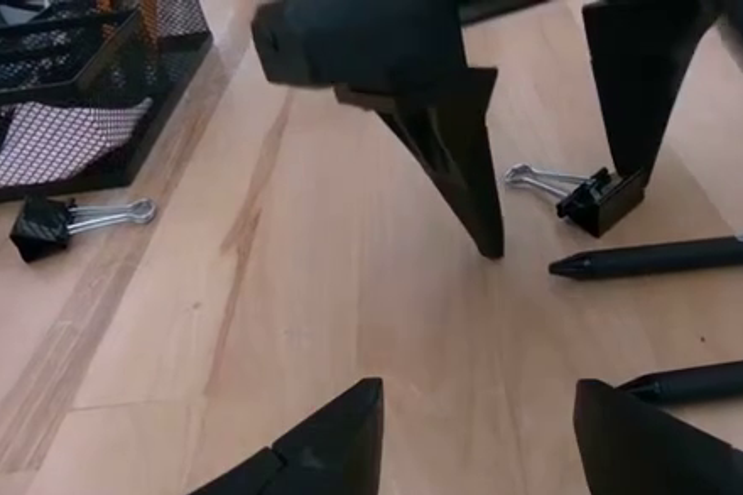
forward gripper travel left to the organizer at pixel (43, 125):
8 inches
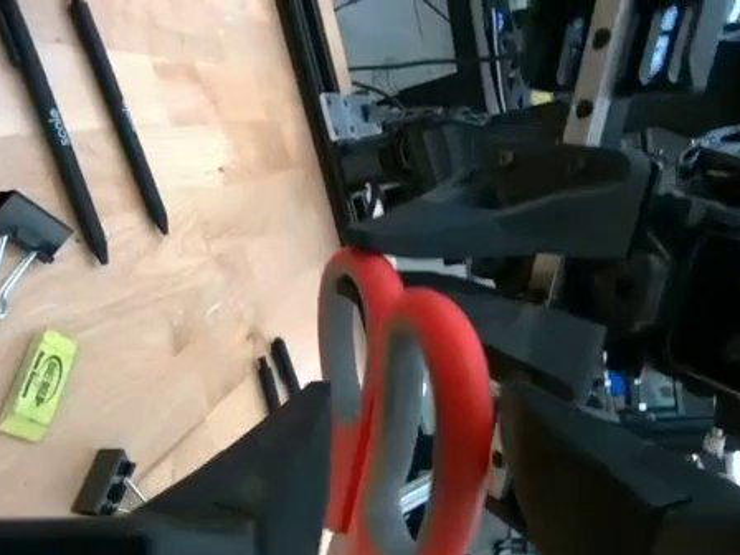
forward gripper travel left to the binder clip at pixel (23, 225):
6 inches
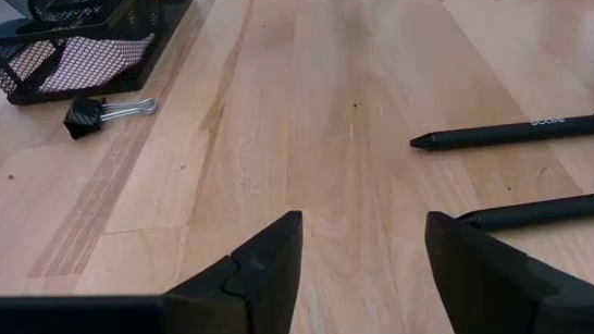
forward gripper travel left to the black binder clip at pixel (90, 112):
5 inches
